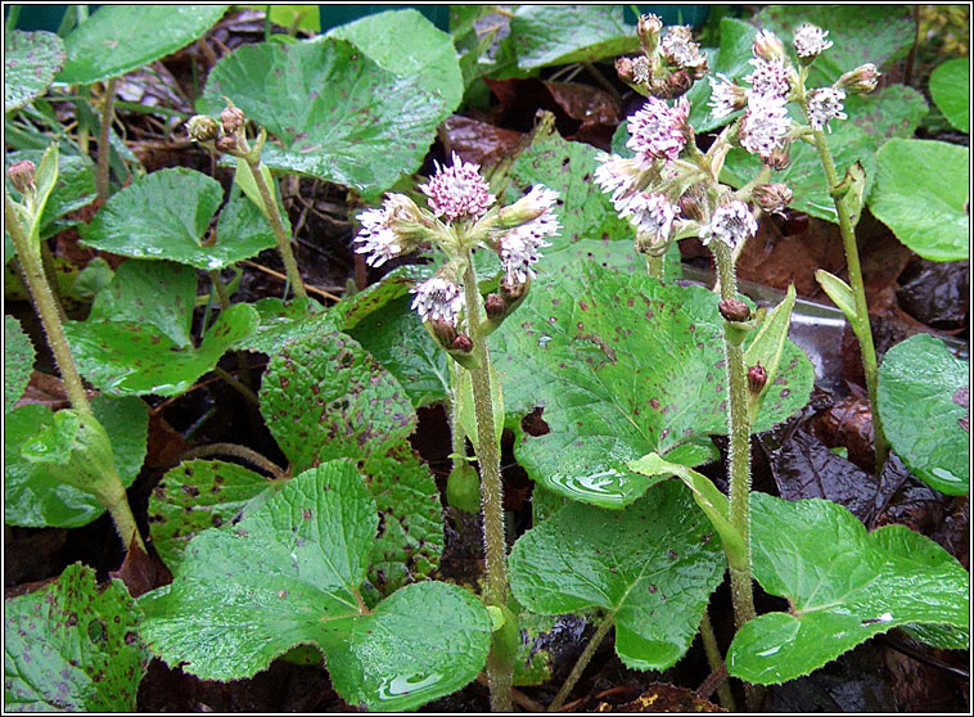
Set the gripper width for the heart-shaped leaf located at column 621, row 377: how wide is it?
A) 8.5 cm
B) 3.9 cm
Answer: A
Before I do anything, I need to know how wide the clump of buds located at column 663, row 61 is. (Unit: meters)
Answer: 0.023 m
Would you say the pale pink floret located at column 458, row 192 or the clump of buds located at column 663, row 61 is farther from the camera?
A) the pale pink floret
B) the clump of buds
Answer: B
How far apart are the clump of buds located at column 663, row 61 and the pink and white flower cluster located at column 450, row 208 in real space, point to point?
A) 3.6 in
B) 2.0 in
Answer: A
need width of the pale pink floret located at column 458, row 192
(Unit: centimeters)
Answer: 1.7 cm
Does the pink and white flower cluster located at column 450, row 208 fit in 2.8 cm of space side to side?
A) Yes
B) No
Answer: B
